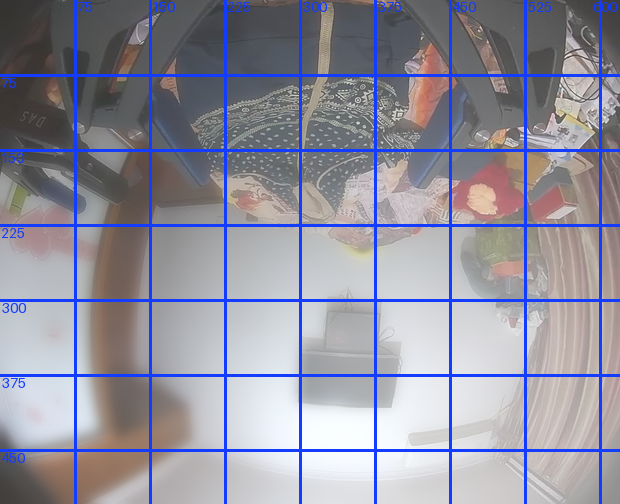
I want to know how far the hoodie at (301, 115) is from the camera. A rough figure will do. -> about 0.4 metres
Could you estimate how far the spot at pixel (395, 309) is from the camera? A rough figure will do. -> about 1.7 metres
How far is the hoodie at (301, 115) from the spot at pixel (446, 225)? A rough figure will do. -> about 1.1 metres
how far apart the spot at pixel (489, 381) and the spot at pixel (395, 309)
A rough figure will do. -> about 1.2 metres
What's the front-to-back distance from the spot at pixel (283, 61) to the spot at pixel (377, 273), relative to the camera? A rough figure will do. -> about 1.5 metres
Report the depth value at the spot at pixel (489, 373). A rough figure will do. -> about 1.4 metres
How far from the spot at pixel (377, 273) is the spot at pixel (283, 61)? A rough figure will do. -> about 1.7 metres
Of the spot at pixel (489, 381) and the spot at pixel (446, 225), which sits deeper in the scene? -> the spot at pixel (489, 381)
